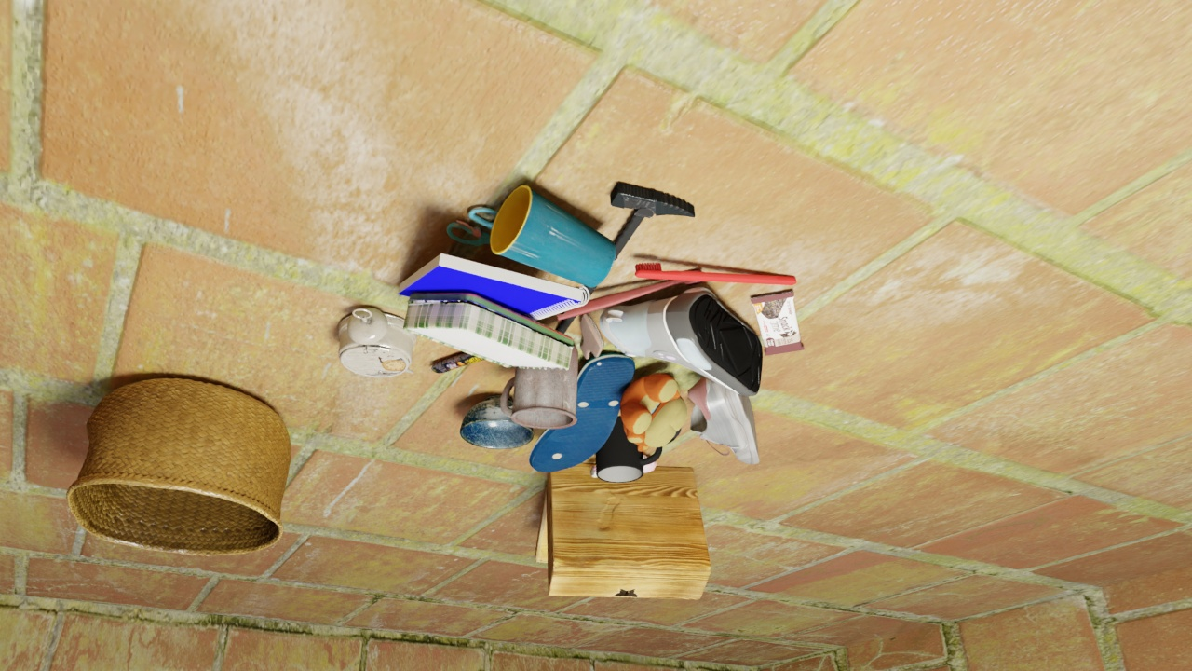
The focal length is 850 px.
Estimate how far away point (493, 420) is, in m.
1.310
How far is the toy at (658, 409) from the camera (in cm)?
128.3
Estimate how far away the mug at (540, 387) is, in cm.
118.9
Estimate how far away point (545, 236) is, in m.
0.884
